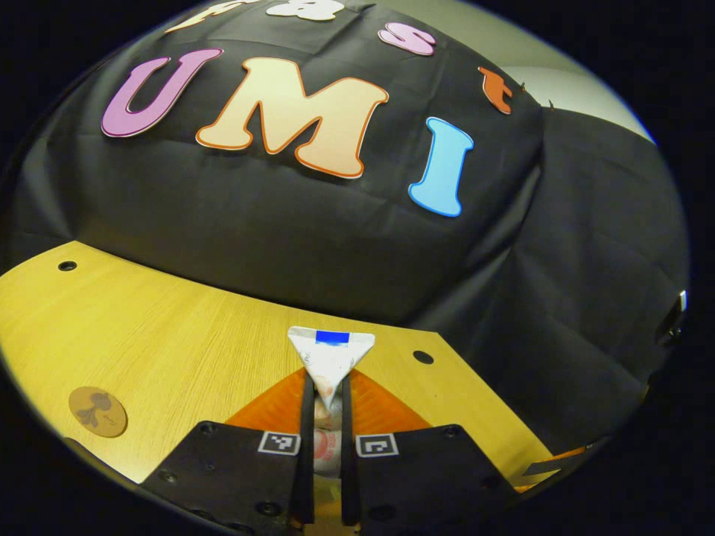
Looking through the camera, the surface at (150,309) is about twenty-nine centimetres away.
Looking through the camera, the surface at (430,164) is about fifty-one centimetres away.
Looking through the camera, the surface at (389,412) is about nine centimetres away.
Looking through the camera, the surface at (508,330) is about sixty-three centimetres away.
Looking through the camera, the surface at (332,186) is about forty-seven centimetres away.
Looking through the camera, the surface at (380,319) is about sixty-six centimetres away.
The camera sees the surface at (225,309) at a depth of forty-one centimetres.
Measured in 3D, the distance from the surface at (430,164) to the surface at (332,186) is twenty-five centimetres.
